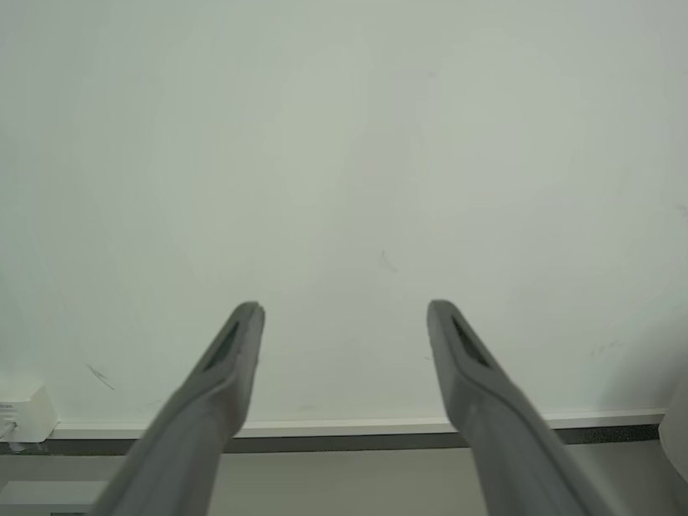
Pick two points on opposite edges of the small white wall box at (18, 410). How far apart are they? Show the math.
Physical span ≈ 10.6 cm
Endpoints: (18, 381), (18, 442)
Span in the image = 442 - 381 = 61 px
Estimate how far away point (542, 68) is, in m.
0.492
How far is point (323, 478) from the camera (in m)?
0.700
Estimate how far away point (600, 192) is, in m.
0.558
